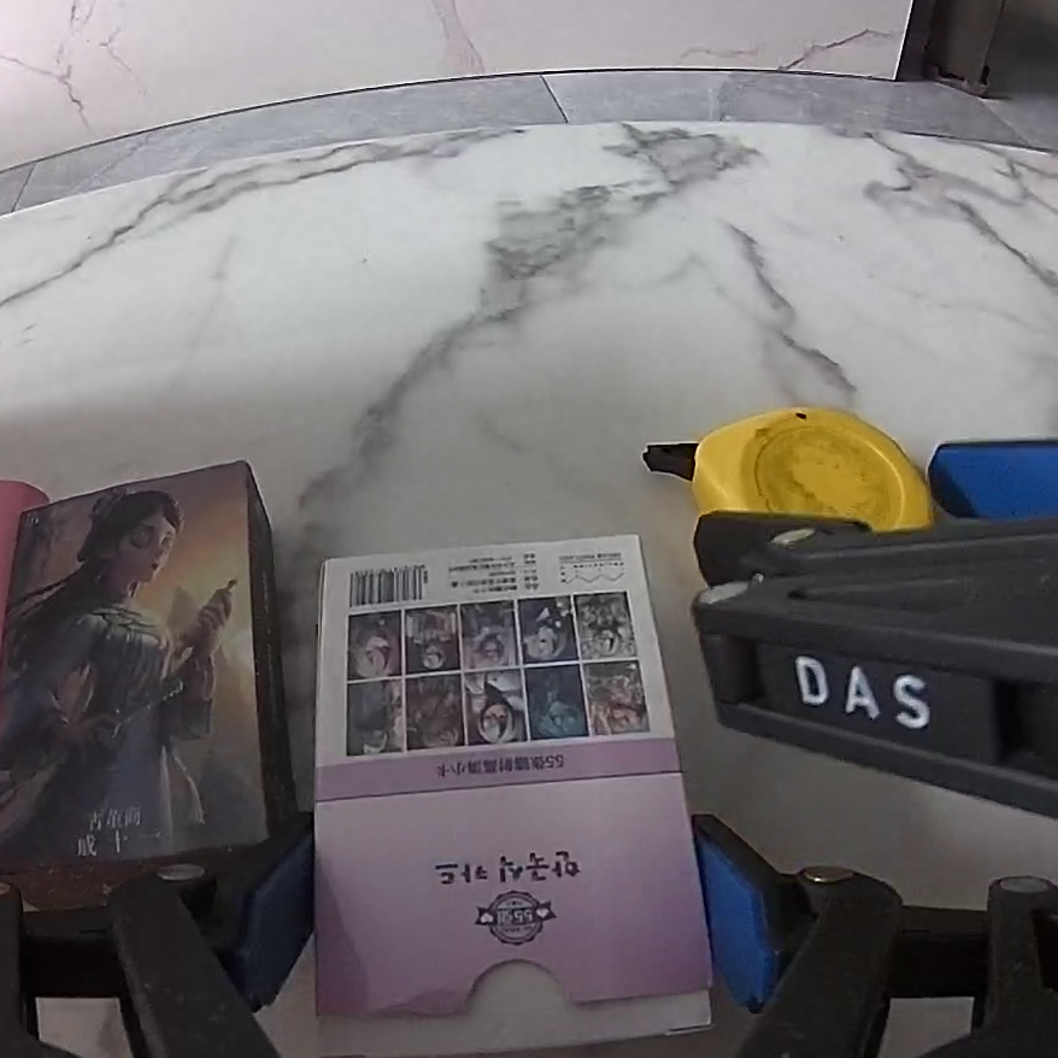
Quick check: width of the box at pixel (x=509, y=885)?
0.058 meters wide.
